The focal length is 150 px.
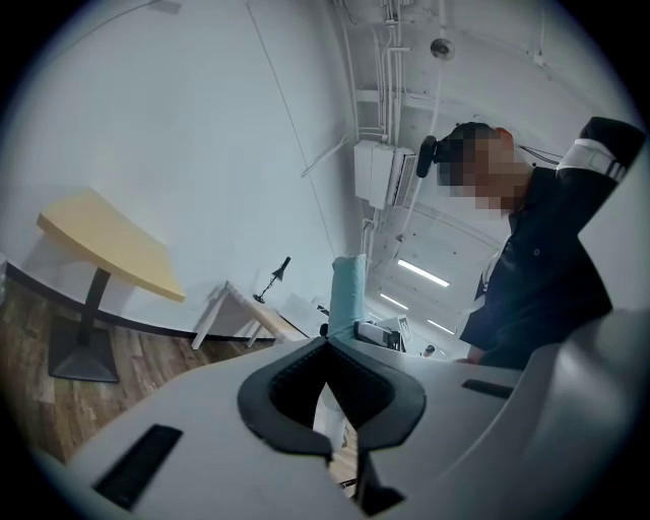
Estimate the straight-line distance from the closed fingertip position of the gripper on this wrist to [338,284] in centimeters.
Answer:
16.1

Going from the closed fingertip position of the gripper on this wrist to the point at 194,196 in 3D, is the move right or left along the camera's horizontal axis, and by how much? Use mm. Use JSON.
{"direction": "left", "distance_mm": 888}

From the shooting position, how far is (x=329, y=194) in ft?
7.097

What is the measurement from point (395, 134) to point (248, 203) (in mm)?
1889

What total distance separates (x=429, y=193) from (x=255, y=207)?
265.3cm

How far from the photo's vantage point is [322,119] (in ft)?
4.394

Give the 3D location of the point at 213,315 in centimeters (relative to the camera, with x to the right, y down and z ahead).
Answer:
(-101.2, 50.2, 117.1)

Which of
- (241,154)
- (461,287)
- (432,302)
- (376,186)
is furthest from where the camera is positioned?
(432,302)

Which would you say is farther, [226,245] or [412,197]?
[412,197]

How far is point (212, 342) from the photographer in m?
1.361

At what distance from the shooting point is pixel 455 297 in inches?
169.08

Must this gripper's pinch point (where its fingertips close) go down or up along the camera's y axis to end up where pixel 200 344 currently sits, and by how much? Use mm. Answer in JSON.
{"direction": "down", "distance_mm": 804}

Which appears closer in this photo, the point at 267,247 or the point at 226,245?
the point at 226,245

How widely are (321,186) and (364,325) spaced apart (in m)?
2.013

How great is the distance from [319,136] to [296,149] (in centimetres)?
39.4

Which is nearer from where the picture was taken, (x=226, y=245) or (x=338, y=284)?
(x=338, y=284)

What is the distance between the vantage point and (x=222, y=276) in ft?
4.177

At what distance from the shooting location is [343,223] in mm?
3053

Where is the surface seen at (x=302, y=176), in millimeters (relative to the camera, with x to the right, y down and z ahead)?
(-256, -929, 1560)

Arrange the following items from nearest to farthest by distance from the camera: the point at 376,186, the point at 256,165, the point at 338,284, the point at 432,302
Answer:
the point at 338,284 → the point at 256,165 → the point at 376,186 → the point at 432,302

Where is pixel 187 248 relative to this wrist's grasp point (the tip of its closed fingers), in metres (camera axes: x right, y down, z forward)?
(-1.019, -0.141, 0.791)

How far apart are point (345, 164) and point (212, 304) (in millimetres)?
2528

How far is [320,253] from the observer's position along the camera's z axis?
9.061 feet

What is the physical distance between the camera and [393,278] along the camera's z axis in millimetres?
5722

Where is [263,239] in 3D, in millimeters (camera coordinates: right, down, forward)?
(-642, -219, 1523)

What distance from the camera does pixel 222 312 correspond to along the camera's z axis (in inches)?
55.31

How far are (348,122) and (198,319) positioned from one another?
2.894 m
